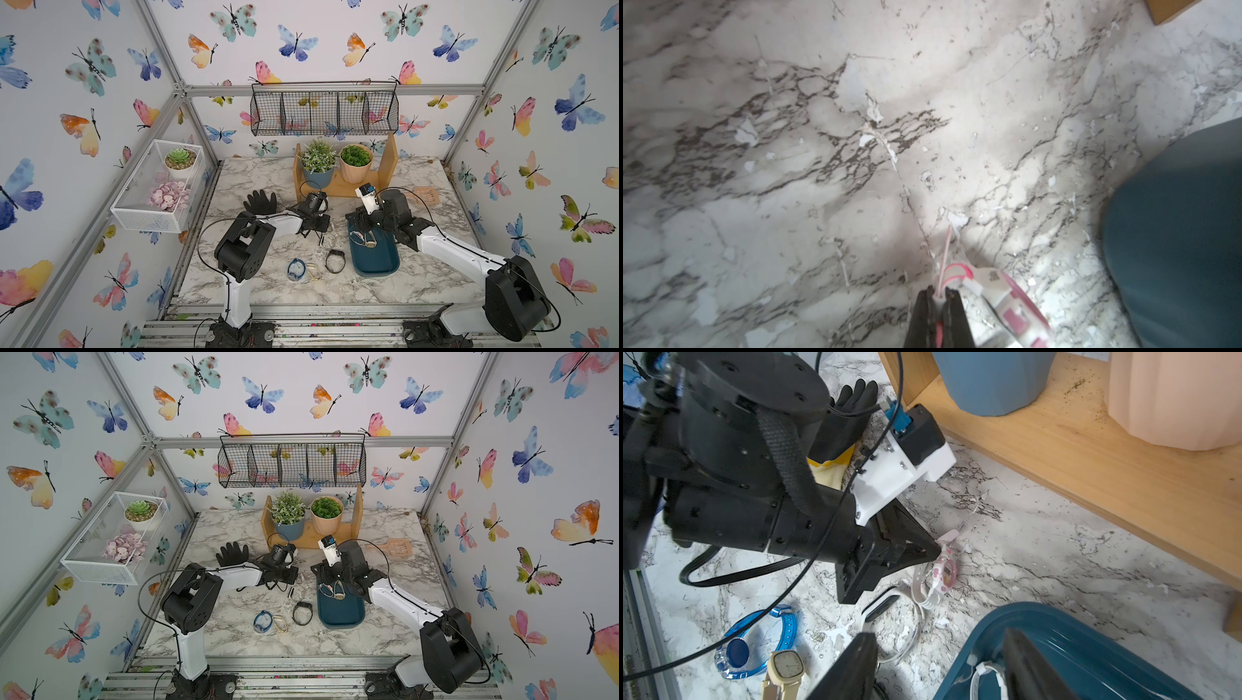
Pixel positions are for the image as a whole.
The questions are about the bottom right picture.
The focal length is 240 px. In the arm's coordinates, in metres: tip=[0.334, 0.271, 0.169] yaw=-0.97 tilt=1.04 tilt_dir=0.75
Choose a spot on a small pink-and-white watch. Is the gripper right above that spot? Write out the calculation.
Small pink-and-white watch: pixel (944, 572)
Where the gripper would land: (963, 657)
Offset right in the image ≈ -0.020 m
Offset up in the image ≈ 0.070 m
Image right, in the arm's axes = (cos(yaw), sin(yaw)) = (cos(-0.97), sin(-0.97)) = (0.565, -0.825)
Image up, in the arm's axes = (-sin(yaw), cos(yaw)) = (0.825, 0.565)
Move = offset right * image right + offset up * image up = -0.020 * (0.565, -0.825) + 0.070 * (0.825, 0.565) = (0.046, 0.056) m
New position = tip + move = (0.334, 0.271) + (0.046, 0.056) = (0.380, 0.327) m
Distance to move = sqrt(0.046^2 + 0.056^2) = 0.072 m
Lined up (within 0.02 m)? 0.072 >= 0.02, so no
